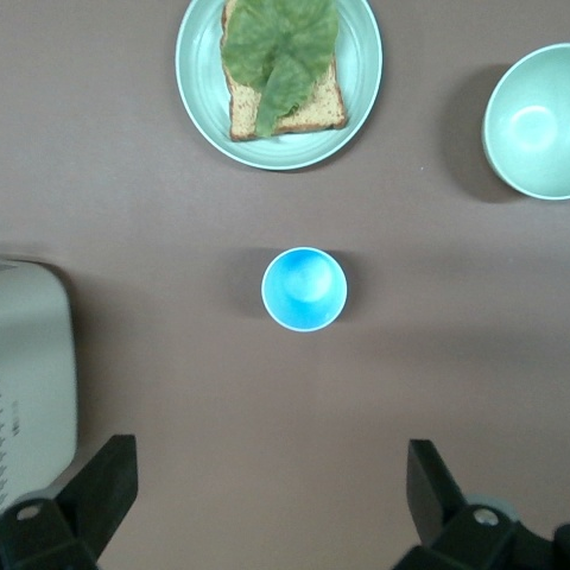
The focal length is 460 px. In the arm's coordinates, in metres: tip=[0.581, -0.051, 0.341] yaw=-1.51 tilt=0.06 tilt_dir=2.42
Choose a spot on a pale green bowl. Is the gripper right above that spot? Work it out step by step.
Pale green bowl: at (561, 124)
Spot straight below the gripper: (304, 310)
Error right in the picture ~ 0.257 m
Error up in the picture ~ 0.182 m
Picture right, in the arm's axes = (cos(yaw), sin(yaw)) = (cos(-1.51), sin(-1.51)) = (0.061, -0.998)
Picture up, in the arm's axes = (-sin(yaw), cos(yaw)) = (0.998, 0.061)
Move = error right * picture right + error up * picture up = 0.257 * (0.061, -0.998) + 0.182 * (0.998, 0.061) = (0.197, -0.245) m
New position = tip + move = (0.581, -0.051) + (0.197, -0.245) = (0.778, -0.296) m
Length of the move = sqrt(0.197**2 + (-0.245)**2) = 0.314 m
Lined up (within 0.02 m)? 0.314 >= 0.02, so no
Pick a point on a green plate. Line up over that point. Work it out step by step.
Green plate: at (201, 82)
Spot straight below the gripper: (304, 310)
Error right in the picture ~ -0.098 m
Error up in the picture ~ 0.231 m
Picture right, in the arm's axes = (cos(yaw), sin(yaw)) = (cos(-1.51), sin(-1.51)) = (0.061, -0.998)
Picture up, in the arm's axes = (-sin(yaw), cos(yaw)) = (0.998, 0.061)
Move = error right * picture right + error up * picture up = -0.098 * (0.061, -0.998) + 0.231 * (0.998, 0.061) = (0.225, 0.112) m
New position = tip + move = (0.581, -0.051) + (0.225, 0.112) = (0.806, 0.061) m
Length of the move = sqrt(0.225**2 + 0.112**2) = 0.251 m
Already lined up (within 0.02 m)? 0.251 >= 0.02, so no
